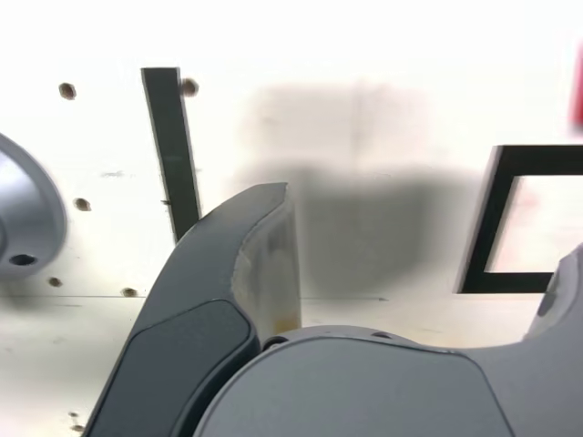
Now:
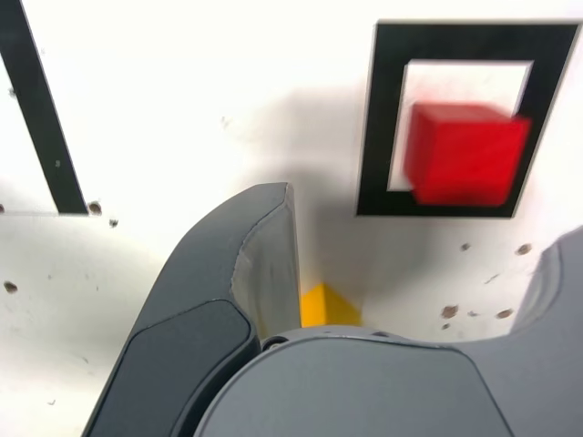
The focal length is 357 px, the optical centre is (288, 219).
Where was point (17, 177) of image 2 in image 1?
[155, 268]
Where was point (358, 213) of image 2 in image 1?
[458, 291]
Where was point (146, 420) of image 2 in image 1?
on the gripper
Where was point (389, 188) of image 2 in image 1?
[486, 270]
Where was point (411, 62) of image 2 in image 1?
[522, 175]
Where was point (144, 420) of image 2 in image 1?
on the gripper
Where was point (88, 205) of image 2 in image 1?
hidden
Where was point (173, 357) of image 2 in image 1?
on the gripper
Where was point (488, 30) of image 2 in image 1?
out of view
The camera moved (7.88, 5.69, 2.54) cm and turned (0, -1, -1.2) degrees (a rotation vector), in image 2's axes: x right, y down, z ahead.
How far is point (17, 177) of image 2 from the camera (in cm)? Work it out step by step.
Match in image 1: (155, 268)
Lens distortion: small
With the camera's turn undone = (155, 268) rotated by (0, 1, 1.2) degrees = (161, 265)
Disparity in x = 161 - 17 = 144 px
Pixels from centre = 161 - 288 = -127 px
Depth = (focal length * move right - pixels from centre * move ahead) / disparity = (357 * 7.88 - (-127) * 2.54) / 144 = (2813.16 - (-322.58)) / 144 = 3135.74 / 144 = 21.8 cm
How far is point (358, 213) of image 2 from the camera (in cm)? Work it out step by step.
Match in image 1: (458, 291)
Lens distortion: small
With the camera's turn undone = (458, 291) rotated by (0, 1, 1.2) degrees = (464, 295)
Disparity in x = 464 - 358 = 106 px
Pixels from centre = 464 - 288 = 176 px
Depth = (focal length * move right - pixels from centre * move ahead) / disparity = (357 * 7.88 - 176 * 2.54) / 106 = (2813.16 - 447.04) / 106 = 2366.12 / 106 = 22.3 cm
